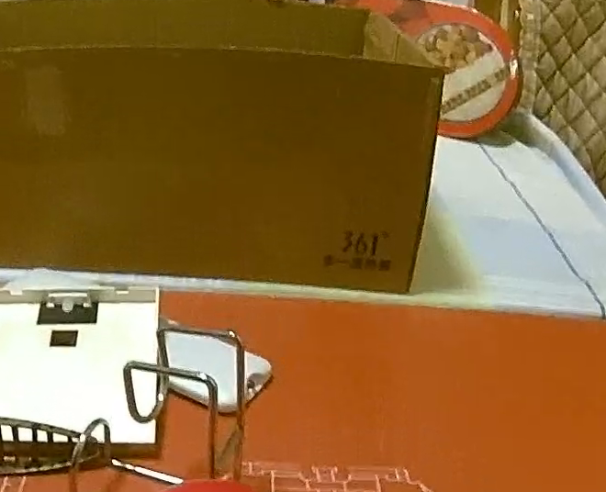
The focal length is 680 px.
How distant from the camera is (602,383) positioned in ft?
1.100

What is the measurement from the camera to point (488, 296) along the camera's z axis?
395 millimetres

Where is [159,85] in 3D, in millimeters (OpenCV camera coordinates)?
(-65, -78, 317)

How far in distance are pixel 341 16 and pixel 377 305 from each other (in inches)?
9.77

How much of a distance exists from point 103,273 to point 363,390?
6.20 inches

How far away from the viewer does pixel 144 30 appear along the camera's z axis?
50.2 centimetres

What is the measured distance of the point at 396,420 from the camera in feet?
0.947

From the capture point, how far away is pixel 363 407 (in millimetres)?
294

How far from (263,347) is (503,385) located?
11.9 cm

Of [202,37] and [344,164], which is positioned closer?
[344,164]

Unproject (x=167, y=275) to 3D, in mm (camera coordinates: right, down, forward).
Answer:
(-74, 16, 371)

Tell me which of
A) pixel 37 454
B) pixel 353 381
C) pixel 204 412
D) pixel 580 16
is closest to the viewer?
pixel 37 454

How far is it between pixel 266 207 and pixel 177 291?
0.066 metres

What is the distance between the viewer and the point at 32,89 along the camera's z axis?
1.023ft

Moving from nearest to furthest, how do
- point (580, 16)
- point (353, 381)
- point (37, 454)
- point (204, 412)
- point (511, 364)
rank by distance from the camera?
point (37, 454), point (204, 412), point (353, 381), point (511, 364), point (580, 16)

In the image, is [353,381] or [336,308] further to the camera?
[336,308]

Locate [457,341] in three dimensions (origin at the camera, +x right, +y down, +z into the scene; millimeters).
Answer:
(81, 46, 351)

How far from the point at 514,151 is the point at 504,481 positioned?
44.1cm

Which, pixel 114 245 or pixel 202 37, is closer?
pixel 114 245

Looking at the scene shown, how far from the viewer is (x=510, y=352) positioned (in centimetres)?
34.8

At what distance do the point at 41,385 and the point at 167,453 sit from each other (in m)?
0.062

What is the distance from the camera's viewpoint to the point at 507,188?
559 millimetres

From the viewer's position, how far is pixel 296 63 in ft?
1.039
